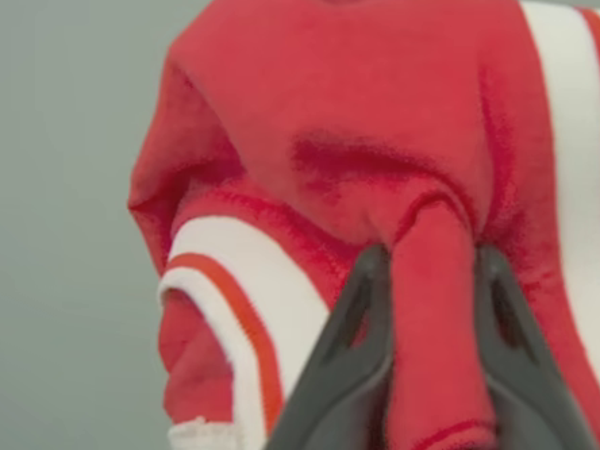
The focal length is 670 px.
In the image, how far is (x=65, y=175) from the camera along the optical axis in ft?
1.88

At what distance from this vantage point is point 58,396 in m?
0.73

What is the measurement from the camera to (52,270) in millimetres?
631

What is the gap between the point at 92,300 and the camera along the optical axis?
64.8 centimetres

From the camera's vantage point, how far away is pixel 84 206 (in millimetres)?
589

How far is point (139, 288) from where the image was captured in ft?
2.09

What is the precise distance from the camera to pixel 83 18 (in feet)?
1.63

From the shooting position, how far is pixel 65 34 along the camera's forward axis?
19.91 inches
